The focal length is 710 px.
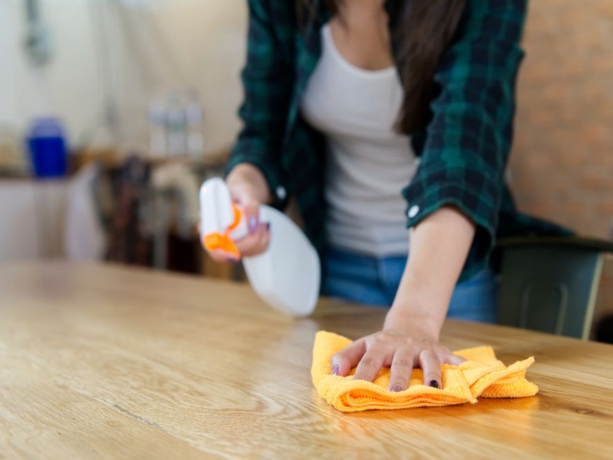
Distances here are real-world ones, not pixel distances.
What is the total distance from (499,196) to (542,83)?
8.80 feet

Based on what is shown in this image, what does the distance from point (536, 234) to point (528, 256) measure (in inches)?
1.8

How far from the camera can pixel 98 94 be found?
4871 mm

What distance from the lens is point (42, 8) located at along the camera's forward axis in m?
4.68

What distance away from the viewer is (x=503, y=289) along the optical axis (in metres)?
1.16

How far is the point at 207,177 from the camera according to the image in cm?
347

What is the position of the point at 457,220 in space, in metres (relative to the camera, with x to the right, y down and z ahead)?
(0.17, -0.01, 0.82)

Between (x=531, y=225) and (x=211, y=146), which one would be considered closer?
(x=531, y=225)

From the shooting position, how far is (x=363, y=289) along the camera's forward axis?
123 cm

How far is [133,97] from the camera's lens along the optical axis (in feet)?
15.9

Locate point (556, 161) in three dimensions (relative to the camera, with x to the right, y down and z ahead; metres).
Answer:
(1.17, -0.32, 3.31)

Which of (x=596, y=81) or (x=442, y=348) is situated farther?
(x=596, y=81)

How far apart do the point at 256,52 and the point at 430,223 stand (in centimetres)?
53

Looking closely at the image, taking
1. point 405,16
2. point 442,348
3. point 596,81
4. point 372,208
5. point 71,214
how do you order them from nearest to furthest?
1. point 442,348
2. point 405,16
3. point 372,208
4. point 596,81
5. point 71,214

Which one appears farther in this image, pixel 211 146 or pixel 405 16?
pixel 211 146

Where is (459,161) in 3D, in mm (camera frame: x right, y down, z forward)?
(182, -82, 846)

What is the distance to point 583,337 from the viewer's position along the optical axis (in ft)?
3.45

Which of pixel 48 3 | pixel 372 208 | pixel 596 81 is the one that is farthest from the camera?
pixel 48 3

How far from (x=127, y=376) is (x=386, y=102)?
23.2 inches

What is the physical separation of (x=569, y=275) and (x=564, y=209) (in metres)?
2.37

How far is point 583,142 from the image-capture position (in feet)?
10.5

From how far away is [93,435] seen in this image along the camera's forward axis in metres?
0.57

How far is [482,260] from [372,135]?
0.33 meters
